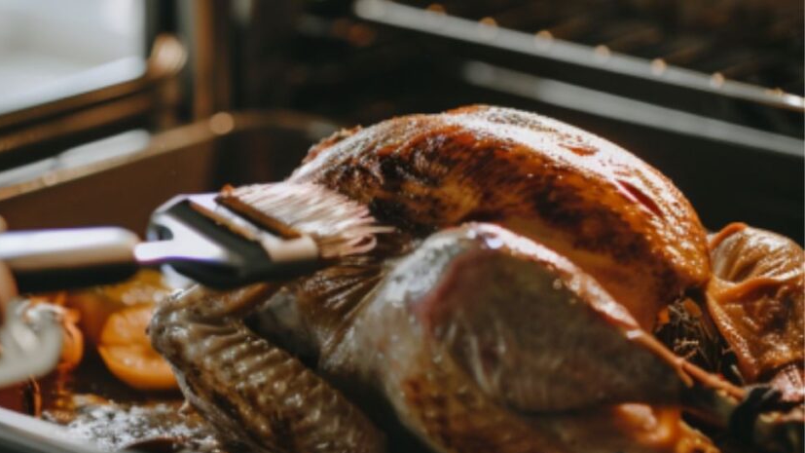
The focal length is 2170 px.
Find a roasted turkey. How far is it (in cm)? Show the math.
Pixel: (493, 326)
Edge pixels: (154, 317), (797, 336)
Apparent span = √((797 - 154)² + (336 - 317)²) = 643 px
Real span ≈ 35.5 cm
Depth = focal length × real span / apparent span = 2170 × 35.5 / 643 = 119.8 cm
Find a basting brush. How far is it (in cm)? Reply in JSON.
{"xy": [200, 239], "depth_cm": 113.2}
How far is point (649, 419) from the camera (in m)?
1.155
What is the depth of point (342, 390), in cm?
122.6
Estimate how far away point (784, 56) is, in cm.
158.1
